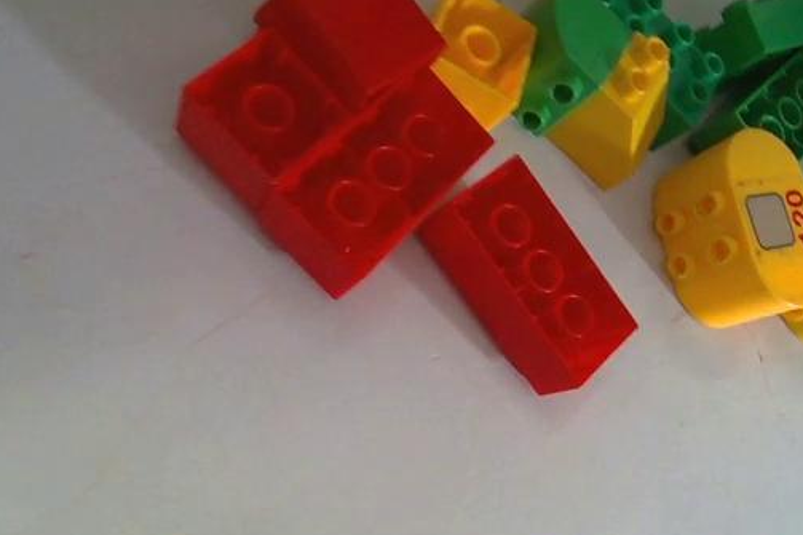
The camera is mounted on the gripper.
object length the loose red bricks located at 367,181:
0.065 meters
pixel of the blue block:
not in the image
